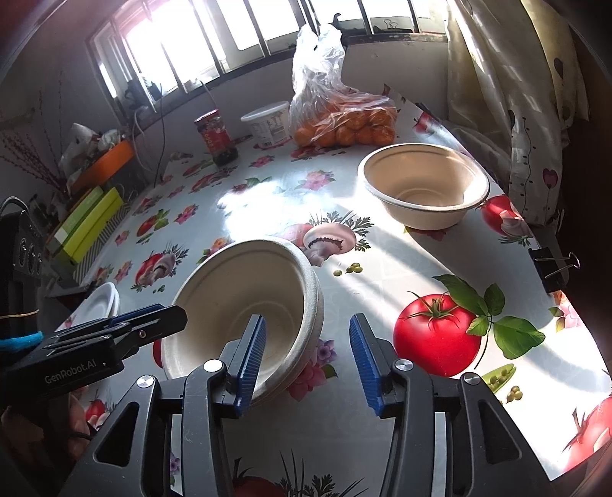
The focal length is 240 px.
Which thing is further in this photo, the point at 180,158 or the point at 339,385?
the point at 180,158

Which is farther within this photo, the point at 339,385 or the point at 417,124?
the point at 417,124

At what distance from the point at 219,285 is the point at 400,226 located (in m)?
0.18

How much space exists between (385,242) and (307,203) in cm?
12.3

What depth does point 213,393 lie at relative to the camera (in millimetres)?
66

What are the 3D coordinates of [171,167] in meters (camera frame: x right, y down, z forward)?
(-0.443, -0.307, 0.644)

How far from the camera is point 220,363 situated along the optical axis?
77 millimetres

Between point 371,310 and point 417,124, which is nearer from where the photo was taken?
point 371,310

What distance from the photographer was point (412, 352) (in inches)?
5.67

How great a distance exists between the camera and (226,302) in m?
0.20

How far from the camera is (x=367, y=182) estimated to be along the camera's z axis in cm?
19.8

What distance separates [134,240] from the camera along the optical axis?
417 mm

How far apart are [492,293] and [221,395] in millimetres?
199

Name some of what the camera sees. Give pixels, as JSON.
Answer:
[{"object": "curtain", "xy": [513, 96]}, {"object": "binder clip", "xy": [551, 264]}]

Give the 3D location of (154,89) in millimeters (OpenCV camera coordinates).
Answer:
(-502, -568, 503)

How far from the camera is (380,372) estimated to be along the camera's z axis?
7.3 centimetres

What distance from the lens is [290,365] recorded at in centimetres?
11.5

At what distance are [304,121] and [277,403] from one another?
1.457 ft
